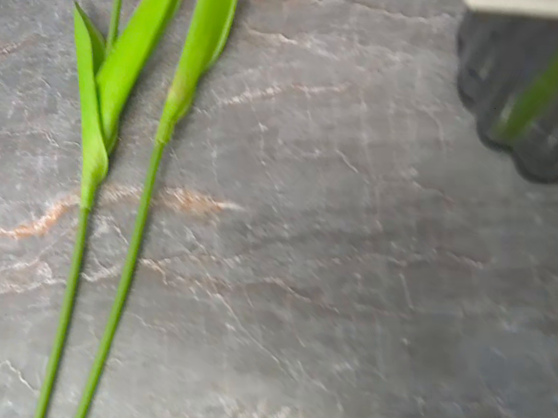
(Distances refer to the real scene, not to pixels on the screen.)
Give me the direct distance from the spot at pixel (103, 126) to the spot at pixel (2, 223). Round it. 8 centimeters
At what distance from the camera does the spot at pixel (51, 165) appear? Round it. 24 centimeters
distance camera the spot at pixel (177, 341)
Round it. 21 centimeters
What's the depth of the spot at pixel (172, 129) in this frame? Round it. 23 centimeters
